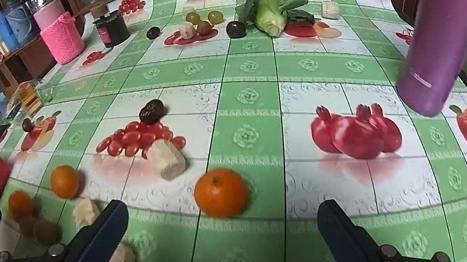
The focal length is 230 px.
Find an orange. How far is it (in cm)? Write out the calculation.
Location: (221, 192)
Opposite edges: (197, 204), (244, 183)
Size in the image = √((244 - 197)² + (204 - 183)²) = 51 px
Real size ≈ 3.1 cm
Distance = focal length · real size / size in the image = 230 · 3.1 / 51 = 14.0 cm
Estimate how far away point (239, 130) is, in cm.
18.9
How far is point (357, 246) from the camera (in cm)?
6.5
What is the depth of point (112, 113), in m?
0.24
